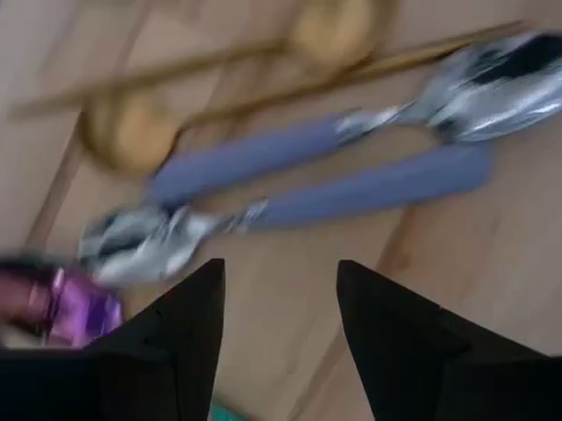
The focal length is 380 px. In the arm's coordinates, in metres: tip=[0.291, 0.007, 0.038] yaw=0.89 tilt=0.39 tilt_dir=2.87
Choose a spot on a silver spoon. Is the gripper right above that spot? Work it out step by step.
Silver spoon: at (508, 81)
Going straight down, the gripper lands at: (296, 260)
Gap right in the picture ≈ 0.075 m
Gap up in the picture ≈ 0.066 m
Picture right, in the arm's axes = (cos(yaw), sin(yaw)) = (cos(0.89), sin(0.89)) = (0.629, 0.777)
Picture up, in the arm's axes = (-sin(yaw), cos(yaw)) = (-0.777, 0.629)
Move = gap right × picture right + gap up × picture up = 0.075 × (0.629, 0.777) + 0.066 × (-0.777, 0.629) = (-0.004, 0.100) m
Target = tip + move = (0.291, 0.007) + (-0.004, 0.100) = (0.287, 0.107) m
Length of the move = √((-0.004)² + 0.100²) = 0.100 m
Lined up (within 0.02 m)? 0.100 ≥ 0.02, so no
